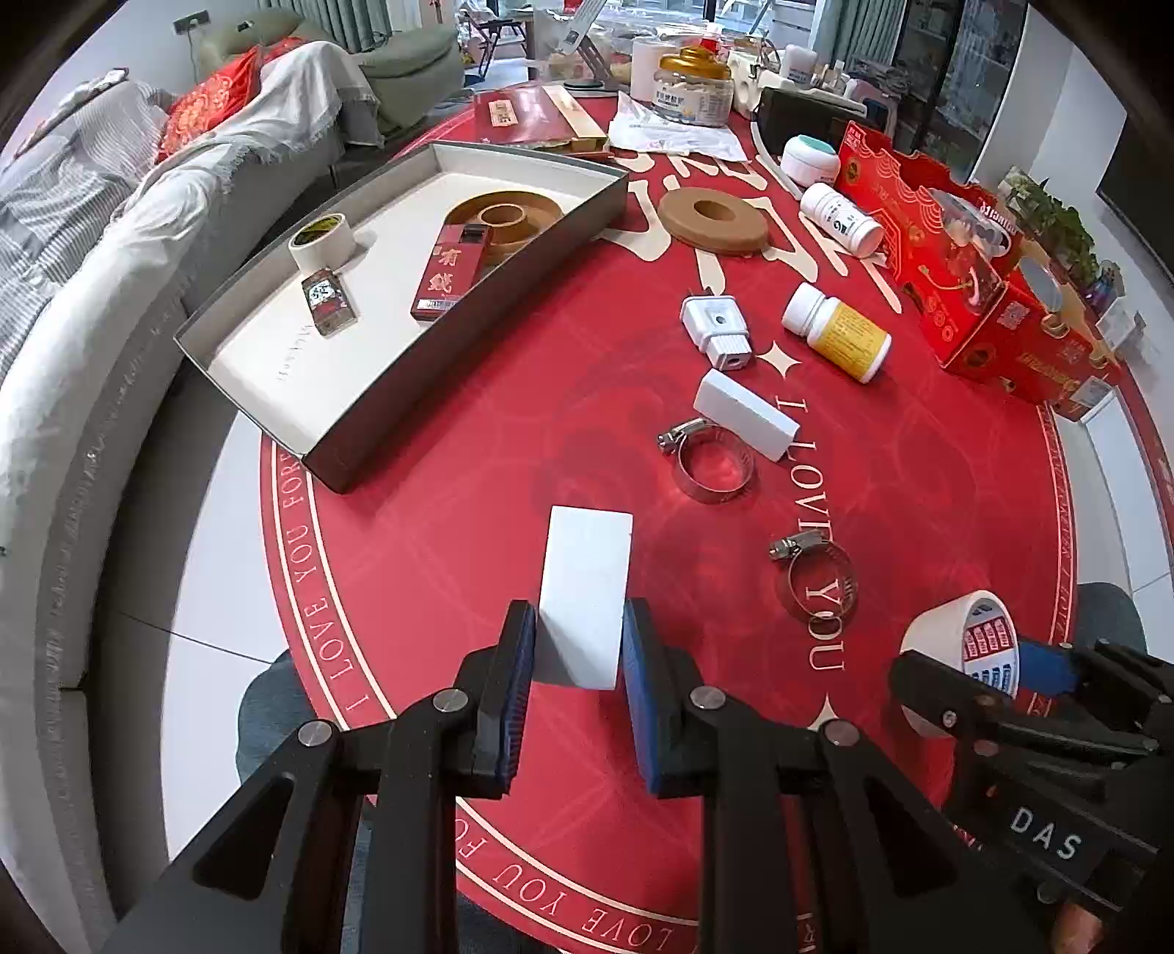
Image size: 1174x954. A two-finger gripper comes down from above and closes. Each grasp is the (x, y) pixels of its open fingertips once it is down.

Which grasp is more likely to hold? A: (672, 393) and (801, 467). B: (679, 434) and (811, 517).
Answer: A

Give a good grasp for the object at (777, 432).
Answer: [[667, 386], [797, 486]]

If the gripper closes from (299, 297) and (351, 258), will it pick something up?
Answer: No

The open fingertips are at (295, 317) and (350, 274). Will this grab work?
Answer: Yes

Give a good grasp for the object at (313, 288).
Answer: [[299, 323], [360, 286]]

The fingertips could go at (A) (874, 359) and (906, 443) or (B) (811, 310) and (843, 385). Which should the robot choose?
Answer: B

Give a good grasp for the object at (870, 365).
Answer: [[772, 309], [882, 373]]

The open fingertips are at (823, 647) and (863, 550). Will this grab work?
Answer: No

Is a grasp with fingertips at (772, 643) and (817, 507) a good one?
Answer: Yes

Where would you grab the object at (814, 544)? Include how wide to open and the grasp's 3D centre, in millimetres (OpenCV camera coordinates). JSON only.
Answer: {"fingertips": [[732, 531], [845, 586]], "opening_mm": 60, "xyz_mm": [93, 25, 179]}

